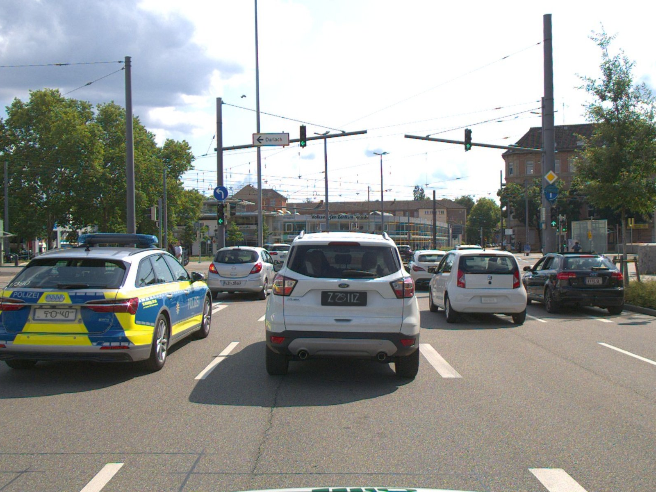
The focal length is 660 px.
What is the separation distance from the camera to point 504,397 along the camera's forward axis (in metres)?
6.85

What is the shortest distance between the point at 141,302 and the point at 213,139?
65.7ft

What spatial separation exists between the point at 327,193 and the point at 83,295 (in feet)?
227

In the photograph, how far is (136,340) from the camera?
7248mm

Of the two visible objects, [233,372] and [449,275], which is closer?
[233,372]

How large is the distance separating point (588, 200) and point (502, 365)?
1281 centimetres

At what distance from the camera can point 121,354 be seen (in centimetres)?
703

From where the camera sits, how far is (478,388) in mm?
7249

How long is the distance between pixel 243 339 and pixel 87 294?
409 centimetres

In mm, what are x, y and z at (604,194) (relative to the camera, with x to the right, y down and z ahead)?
(8047, -1413, 19253)

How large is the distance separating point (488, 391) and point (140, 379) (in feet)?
12.7

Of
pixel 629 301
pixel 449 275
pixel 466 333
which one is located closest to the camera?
pixel 466 333

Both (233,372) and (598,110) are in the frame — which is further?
(598,110)

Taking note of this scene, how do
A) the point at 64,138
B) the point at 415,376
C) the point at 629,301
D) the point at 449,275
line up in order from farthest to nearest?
the point at 64,138 > the point at 629,301 > the point at 449,275 > the point at 415,376

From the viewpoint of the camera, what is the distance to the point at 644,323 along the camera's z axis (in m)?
13.6

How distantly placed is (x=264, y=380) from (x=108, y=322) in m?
1.77

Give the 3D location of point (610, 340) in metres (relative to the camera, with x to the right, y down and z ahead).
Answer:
(4.73, 1.50, 11.10)

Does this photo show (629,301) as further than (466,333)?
Yes

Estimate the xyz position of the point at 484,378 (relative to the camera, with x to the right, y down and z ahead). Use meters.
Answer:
(1.84, 1.49, 7.82)

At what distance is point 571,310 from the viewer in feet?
54.5

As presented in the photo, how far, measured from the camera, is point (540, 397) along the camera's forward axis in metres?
6.84

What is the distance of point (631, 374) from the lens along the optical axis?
8229 mm

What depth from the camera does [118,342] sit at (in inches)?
276
